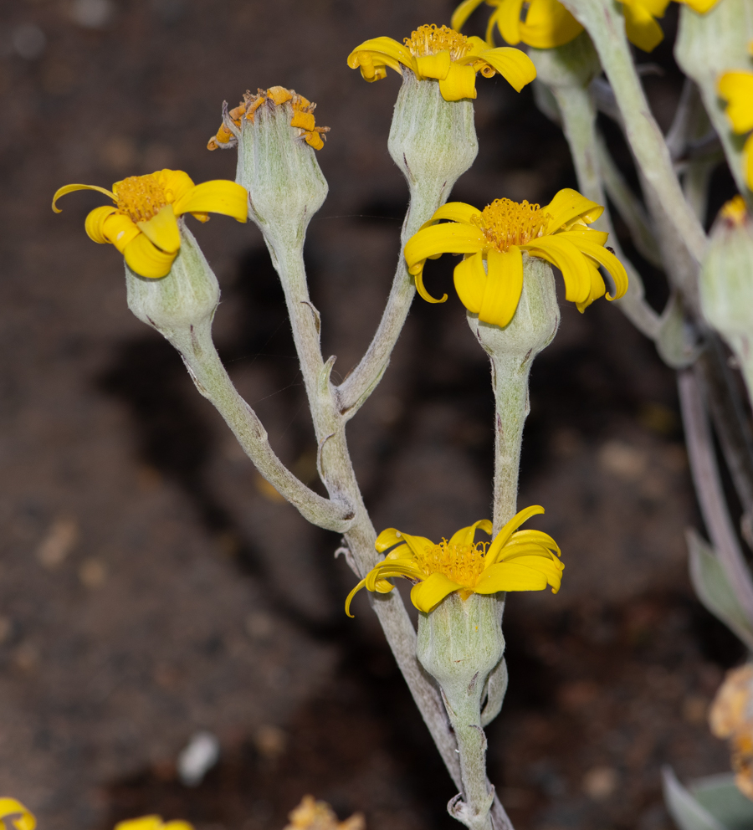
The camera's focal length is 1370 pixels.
[request] Please determine how far apart the yellow ray petal @ <502, 286> and the daisy-like flower @ <510, 247> are. [cm]
[reply] Approx. 0.5 cm.
[request] What's the range from the camera to the flower center with stamens @ <511, 222>? [cm]
[reply] Approx. 14.5 cm.
[request] In this photo, does the daisy-like flower @ <510, 247> lie less than 8 cm from the point the shot was taken from? Answer yes or no.
[reply] No.
